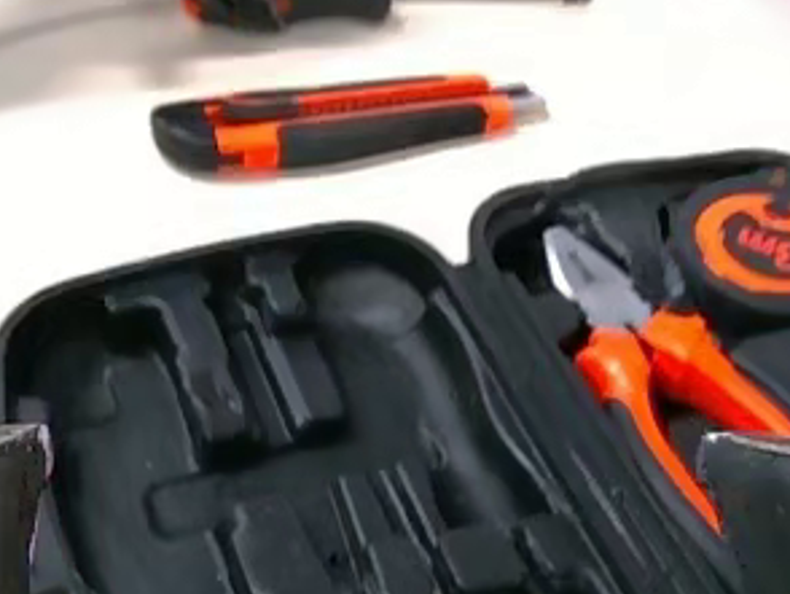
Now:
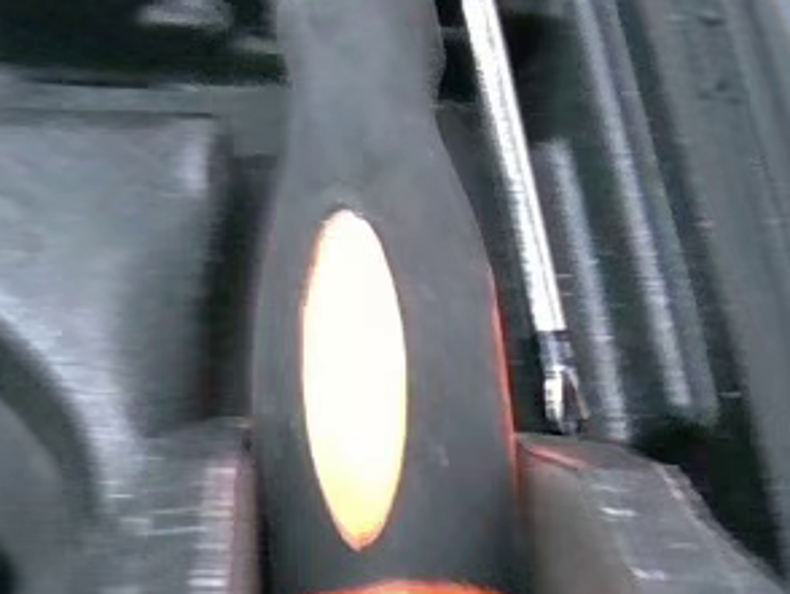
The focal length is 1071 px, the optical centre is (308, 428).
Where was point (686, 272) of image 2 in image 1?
out of view
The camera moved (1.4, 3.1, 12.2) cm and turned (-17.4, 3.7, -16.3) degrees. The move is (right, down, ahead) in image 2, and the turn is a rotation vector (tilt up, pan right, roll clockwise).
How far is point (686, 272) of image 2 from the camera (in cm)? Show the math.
In image 1: out of view, so can't triangulate
Depth by eye ≈ 13.1 cm
